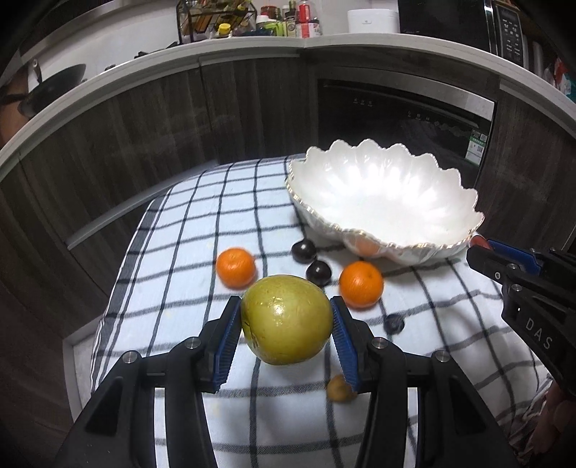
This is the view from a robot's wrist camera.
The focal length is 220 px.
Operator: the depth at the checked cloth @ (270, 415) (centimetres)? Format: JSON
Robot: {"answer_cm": 14.0}
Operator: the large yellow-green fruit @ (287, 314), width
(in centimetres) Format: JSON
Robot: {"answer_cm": 4.2}
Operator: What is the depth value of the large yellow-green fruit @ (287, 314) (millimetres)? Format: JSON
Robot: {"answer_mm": 89}
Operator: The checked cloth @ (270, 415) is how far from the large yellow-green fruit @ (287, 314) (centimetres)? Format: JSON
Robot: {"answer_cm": 12.1}
